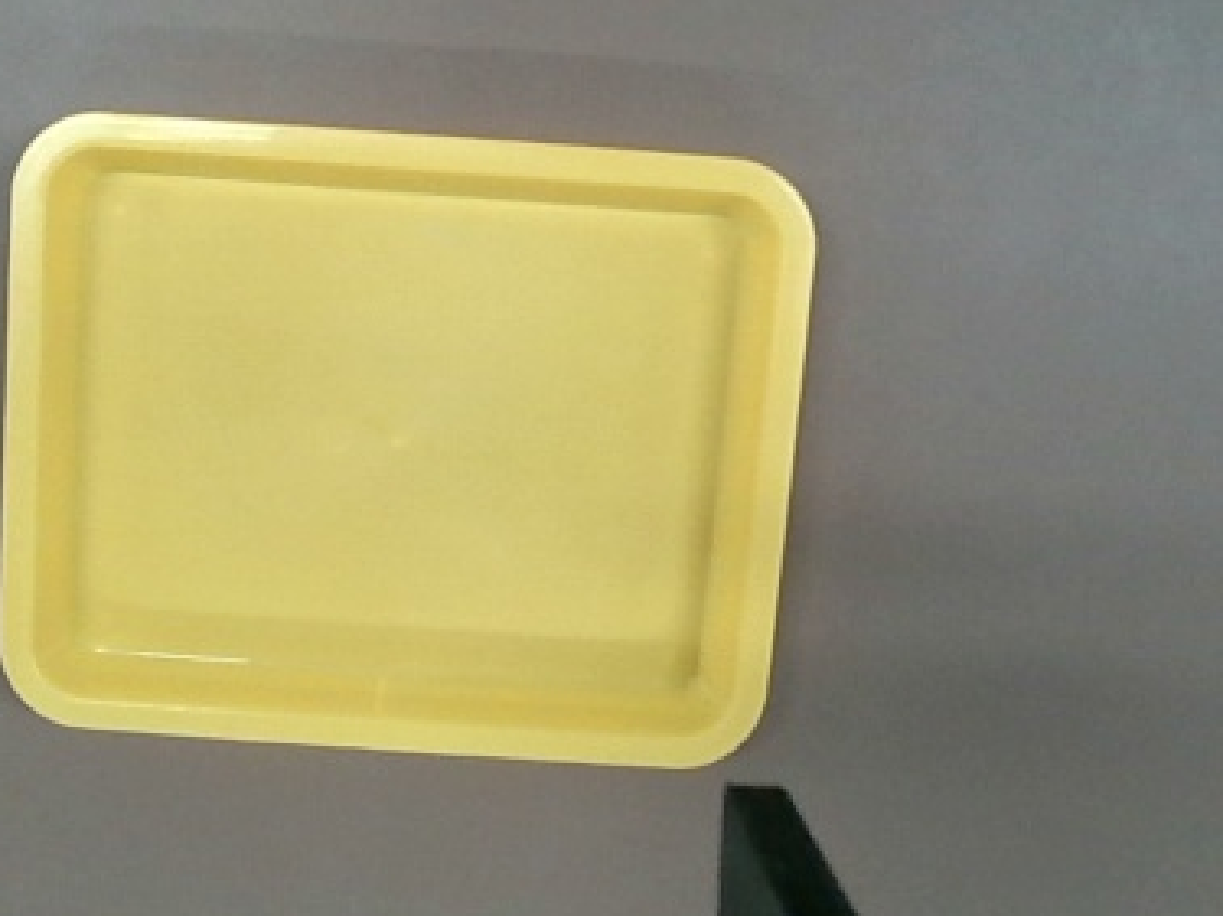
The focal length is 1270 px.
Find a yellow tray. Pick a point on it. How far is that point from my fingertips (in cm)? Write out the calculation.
Where the fingertips would meet: pixel (365, 816), depth ≈ 16.4 cm
Yellow tray: pixel (412, 438), depth ≈ 56.1 cm
Forward = object depth - fingertip depth = 56.1 - 16.4 = 39.7 cm
Right of the fingertips ≈ -0.5 cm
Down from the fingertips ≈ -2.4 cm
Straight-line distance = sqrt(forward^2 + right^2 + down^2) = sqrt(39.7^2 + (-0.5)^2 + (-2.4)^2) = 39.8 cm
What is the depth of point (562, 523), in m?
0.565
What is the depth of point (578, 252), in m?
0.551
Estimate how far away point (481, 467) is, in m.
0.562
